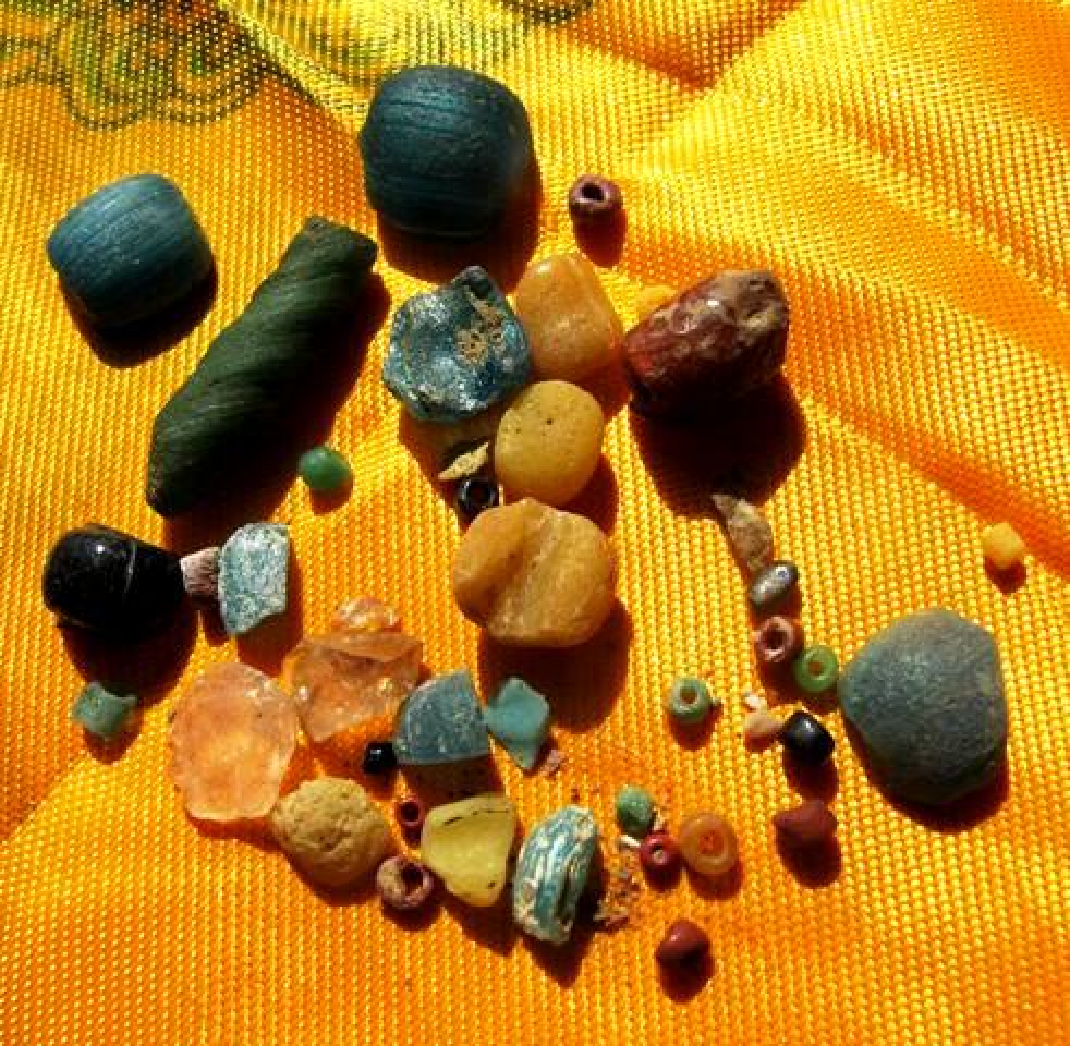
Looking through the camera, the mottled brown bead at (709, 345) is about 129 mm away.
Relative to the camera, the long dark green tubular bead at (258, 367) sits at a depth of 135 mm.
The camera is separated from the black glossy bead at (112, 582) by 131 mm.
